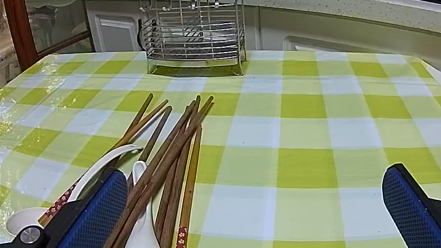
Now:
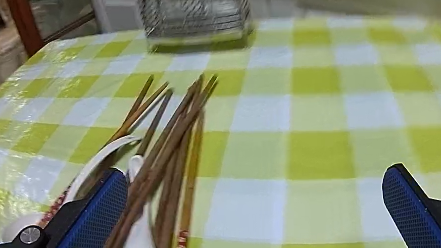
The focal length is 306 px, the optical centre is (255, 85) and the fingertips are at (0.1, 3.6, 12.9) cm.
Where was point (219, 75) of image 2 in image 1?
[215, 97]
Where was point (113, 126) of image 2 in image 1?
[115, 136]
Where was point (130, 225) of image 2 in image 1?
[133, 221]
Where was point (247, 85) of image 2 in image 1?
[240, 107]
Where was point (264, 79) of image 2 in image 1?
[256, 103]
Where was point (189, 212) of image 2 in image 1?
[189, 212]
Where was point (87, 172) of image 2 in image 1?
[89, 175]
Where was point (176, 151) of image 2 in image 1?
[176, 160]
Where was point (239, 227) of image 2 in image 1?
[234, 226]
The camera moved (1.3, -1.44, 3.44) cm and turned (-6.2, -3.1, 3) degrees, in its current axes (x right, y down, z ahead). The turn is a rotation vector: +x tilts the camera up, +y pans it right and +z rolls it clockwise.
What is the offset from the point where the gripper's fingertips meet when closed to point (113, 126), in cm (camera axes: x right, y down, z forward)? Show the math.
In image 1: (115, 136)
Lens distortion: significant, but it mostly cancels in the depth
Corrected for the turn = (115, 136) rotated by (6.2, 3.1, -3) degrees = (138, 108)
Parallax in x = 138 - 113 = 25 px
Pixels from centre = 138 - 255 = -117 px
Depth = (focal length * move right - pixels from centre * move ahead) / parallax = (306 * 1.3 - (-117) * 3.44) / 25 = (397.8 - (-402.48)) / 25 = 800.28 / 25 = 32.0 cm
Right of the camera ≈ -16.2 cm
Down from the camera ≈ 4.7 cm
From the fingertips = (right, down, depth) - fingertips = (-16.2, 4.7, 32.0) - (0.1, 3.6, 12.9) = (-16.3, 1.1, 19.1) cm
Between the fingers? no
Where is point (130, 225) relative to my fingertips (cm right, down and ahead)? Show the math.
In image 1: (133, 221)
Lens distortion: significant, but it mostly cancels in the depth
Corrected for the turn = (133, 221) rotated by (6.2, 3.1, -3) degrees = (162, 186)
Parallax in y = 186 - 225 = -39 px
Pixels from centre = 186 - 85 = 101 px
Depth = (focal length * move down - pixels from centre * move ahead) / parallax = (306 * (-1.44) - 101 * 3.44) / (-39) = (-440.64 - 347.44) / (-39) = -788.08 / (-39) = 20.2 cm
Right of the camera ≈ -9.6 cm
Down from the camera ≈ 10.7 cm
From the fingertips = (right, down, depth) - fingertips = (-9.6, 10.7, 20.2) - (0.1, 3.6, 12.9) = (-9.7, 7.1, 7.3) cm
Between the fingers? no
